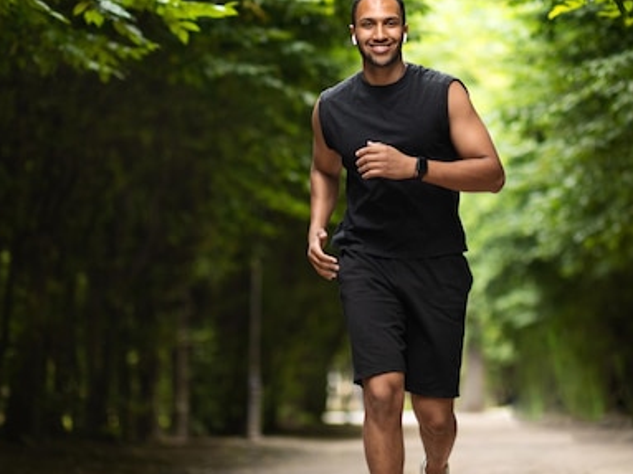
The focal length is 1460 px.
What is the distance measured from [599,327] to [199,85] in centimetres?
2008

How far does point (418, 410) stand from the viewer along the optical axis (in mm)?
6387

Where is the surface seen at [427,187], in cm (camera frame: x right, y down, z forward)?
(48, -21, 629)

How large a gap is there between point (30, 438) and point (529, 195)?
13.3 m

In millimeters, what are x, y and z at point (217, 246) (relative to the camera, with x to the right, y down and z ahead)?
(-1571, 158, 23303)

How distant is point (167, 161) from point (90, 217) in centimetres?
155

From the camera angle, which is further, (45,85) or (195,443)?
(195,443)

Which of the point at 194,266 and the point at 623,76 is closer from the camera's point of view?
the point at 623,76

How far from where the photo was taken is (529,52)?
20121 mm

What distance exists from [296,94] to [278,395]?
16924 mm

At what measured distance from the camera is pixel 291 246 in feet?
98.2

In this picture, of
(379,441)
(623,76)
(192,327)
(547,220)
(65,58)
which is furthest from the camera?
(192,327)

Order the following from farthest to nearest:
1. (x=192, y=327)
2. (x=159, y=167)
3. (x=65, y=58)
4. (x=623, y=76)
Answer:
(x=192, y=327), (x=159, y=167), (x=623, y=76), (x=65, y=58)

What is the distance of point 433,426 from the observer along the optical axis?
6461mm

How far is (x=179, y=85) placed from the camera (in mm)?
16546

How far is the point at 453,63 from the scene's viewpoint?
3428 centimetres

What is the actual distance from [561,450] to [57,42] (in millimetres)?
12331

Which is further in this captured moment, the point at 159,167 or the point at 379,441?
the point at 159,167

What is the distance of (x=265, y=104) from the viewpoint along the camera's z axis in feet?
55.8

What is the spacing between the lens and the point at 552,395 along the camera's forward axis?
4596cm

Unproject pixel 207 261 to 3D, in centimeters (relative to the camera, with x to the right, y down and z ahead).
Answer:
(-182, 42, 2461)

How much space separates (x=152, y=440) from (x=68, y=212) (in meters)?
7.14

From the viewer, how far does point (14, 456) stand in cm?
1521
